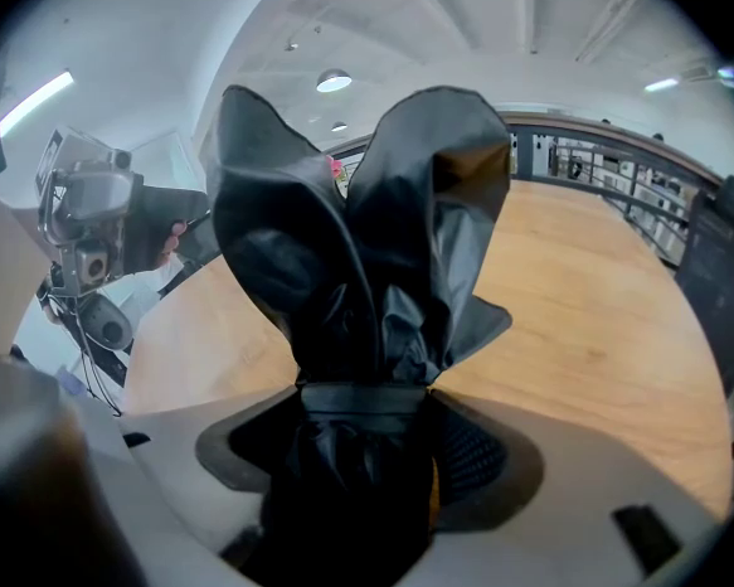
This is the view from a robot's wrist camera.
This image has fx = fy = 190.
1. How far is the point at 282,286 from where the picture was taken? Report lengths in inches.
Around 3.4 in.
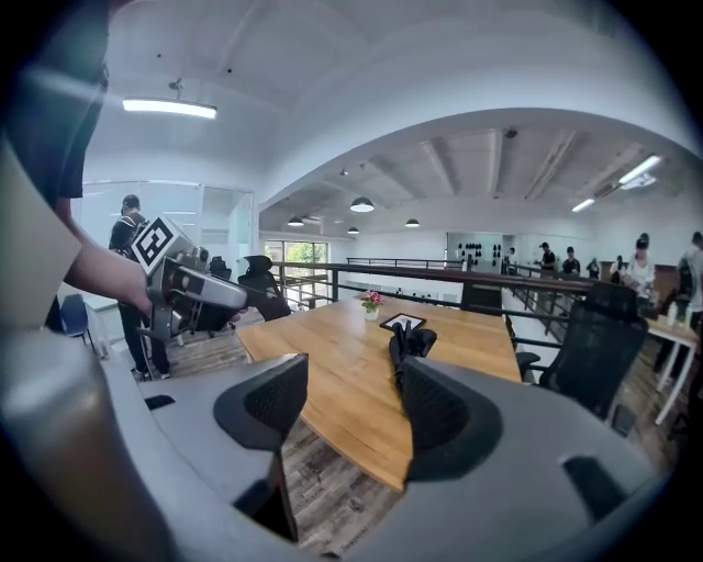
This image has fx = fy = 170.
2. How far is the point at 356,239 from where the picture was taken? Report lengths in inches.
Around 262.0 in.
